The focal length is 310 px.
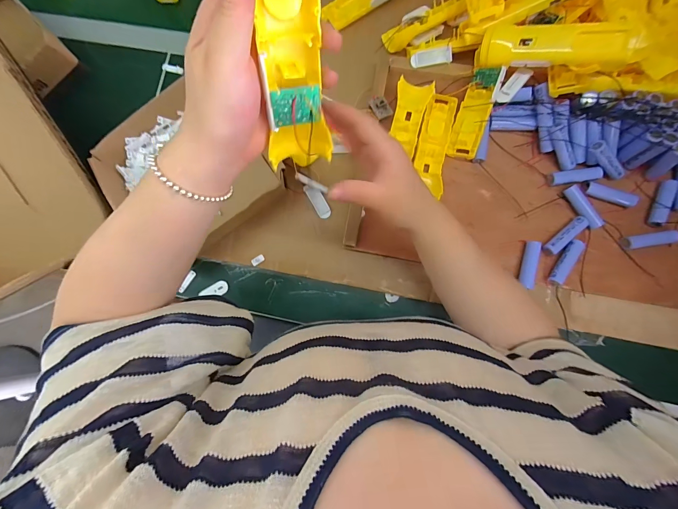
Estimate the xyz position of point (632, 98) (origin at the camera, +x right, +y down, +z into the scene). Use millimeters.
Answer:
(366, -194, 392)

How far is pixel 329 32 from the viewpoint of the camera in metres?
0.199

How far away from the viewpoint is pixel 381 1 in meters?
0.500

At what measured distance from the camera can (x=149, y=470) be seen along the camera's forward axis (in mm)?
175

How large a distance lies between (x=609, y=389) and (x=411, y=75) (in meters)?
0.453

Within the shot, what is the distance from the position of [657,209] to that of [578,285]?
0.146m

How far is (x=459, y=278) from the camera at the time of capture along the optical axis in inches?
13.42

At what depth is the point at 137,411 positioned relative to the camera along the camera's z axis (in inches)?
8.58

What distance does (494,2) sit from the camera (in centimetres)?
41.2

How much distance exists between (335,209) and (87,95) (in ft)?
1.605

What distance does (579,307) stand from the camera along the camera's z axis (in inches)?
17.16

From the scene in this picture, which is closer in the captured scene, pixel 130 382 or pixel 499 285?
pixel 130 382

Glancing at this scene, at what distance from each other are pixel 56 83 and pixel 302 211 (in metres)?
0.459

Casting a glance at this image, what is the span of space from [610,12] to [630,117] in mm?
130

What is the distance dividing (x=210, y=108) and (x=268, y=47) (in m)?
0.057

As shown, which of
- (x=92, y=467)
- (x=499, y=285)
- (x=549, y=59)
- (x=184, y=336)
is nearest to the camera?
(x=92, y=467)

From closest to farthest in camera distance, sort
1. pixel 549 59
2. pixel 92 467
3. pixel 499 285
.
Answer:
pixel 92 467
pixel 499 285
pixel 549 59

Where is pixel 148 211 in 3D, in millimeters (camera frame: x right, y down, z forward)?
(-147, -33, 244)

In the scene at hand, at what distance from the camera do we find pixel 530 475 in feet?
0.570

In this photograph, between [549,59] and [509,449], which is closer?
[509,449]

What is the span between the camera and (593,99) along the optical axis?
1.305 feet

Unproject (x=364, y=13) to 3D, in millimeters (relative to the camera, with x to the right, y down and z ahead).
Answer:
(41, -389, 508)

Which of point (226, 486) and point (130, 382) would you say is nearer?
point (226, 486)
